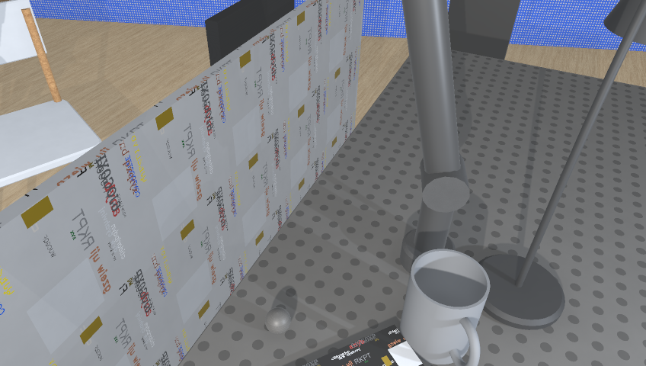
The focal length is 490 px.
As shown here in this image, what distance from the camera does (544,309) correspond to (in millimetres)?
591

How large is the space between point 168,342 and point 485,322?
1.697ft

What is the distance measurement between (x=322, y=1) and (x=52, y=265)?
2.386 feet

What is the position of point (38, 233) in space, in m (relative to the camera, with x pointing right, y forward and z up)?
(-0.297, 0.514, -0.053)

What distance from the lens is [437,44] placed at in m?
0.461

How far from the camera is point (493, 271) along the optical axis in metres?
0.635

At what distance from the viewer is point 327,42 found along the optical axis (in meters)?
1.106

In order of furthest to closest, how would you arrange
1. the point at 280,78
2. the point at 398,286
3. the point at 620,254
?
the point at 280,78
the point at 620,254
the point at 398,286

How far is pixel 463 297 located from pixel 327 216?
240 mm

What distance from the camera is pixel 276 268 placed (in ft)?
2.146

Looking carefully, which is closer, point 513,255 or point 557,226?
point 513,255

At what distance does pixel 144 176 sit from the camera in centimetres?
64.6

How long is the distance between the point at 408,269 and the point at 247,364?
9.36 inches

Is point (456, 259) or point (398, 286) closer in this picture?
point (456, 259)

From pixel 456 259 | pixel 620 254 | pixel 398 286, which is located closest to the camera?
pixel 456 259

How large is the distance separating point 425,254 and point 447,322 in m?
0.078

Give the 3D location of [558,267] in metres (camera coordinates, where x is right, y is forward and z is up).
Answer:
(0.319, 0.668, -0.114)

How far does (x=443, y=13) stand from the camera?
0.448 meters

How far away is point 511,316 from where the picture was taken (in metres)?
0.582

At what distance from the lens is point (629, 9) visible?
522 millimetres

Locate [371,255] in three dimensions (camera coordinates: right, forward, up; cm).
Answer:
(6.6, 67.6, -10.0)

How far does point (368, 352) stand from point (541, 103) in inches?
28.09

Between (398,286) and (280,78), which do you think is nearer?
(398,286)
